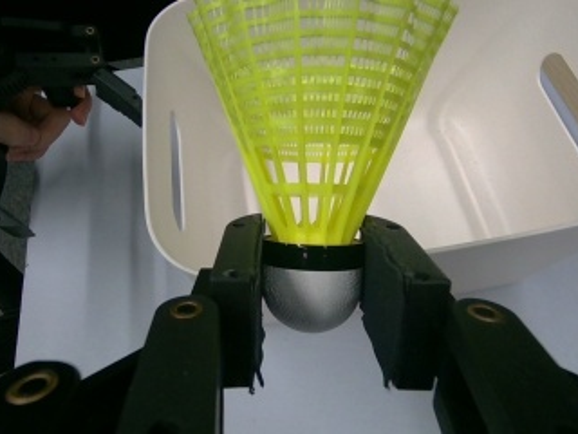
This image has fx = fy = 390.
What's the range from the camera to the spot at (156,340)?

60 millimetres

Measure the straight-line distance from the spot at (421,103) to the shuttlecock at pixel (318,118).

310 millimetres

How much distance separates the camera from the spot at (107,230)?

330 millimetres

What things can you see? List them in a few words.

Shuttlecock, white bin, gripper jaws, a hand, white table.

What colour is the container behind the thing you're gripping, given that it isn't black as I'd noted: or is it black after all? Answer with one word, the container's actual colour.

White

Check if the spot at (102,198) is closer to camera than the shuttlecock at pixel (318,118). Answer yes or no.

No

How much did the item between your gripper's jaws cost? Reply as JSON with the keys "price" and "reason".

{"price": null, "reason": "The photo can't show what the item cost."}

